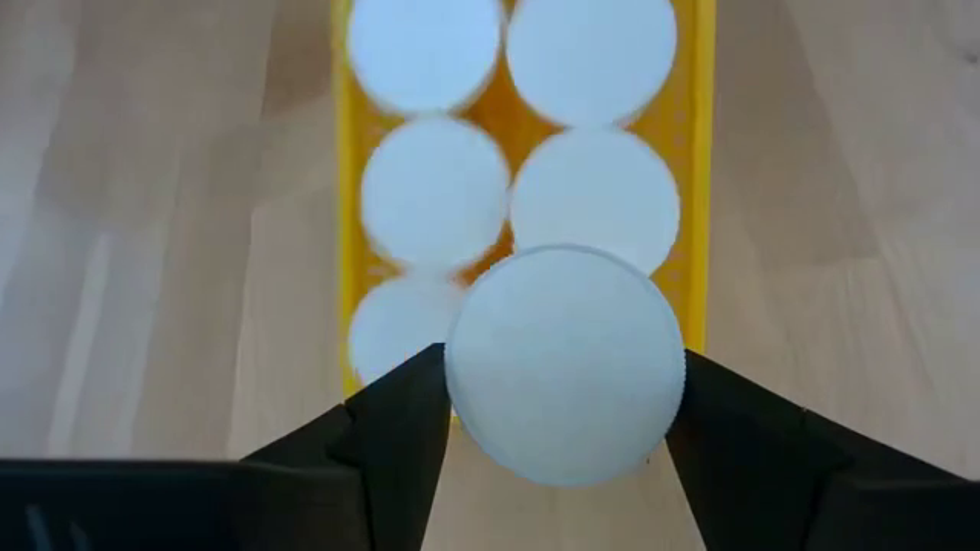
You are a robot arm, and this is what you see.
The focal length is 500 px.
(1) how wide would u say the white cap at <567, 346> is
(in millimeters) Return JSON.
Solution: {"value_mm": 41}
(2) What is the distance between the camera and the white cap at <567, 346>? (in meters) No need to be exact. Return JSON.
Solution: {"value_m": 0.09}
